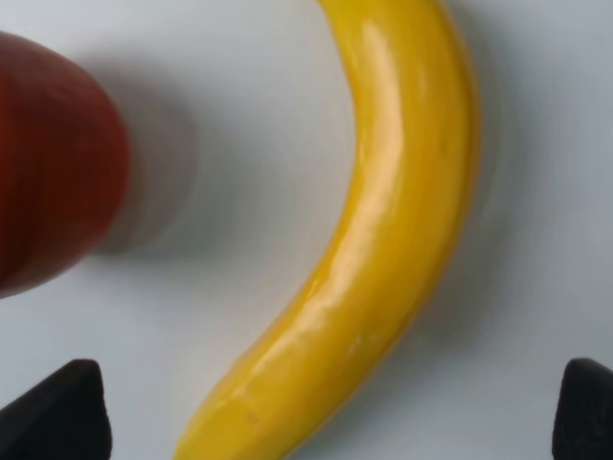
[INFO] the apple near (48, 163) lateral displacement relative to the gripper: 2.8 inches left
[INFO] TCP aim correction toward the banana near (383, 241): 0.7 inches right; 0.5 inches up
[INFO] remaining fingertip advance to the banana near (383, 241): 1.8 inches
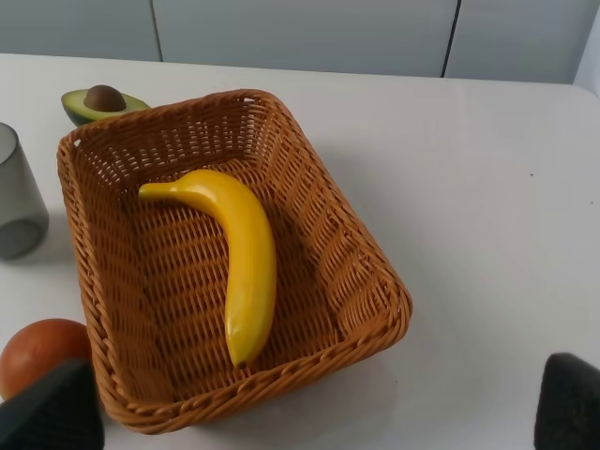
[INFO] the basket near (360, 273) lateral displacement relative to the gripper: 1.6 inches right
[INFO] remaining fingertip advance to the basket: 10.5 inches
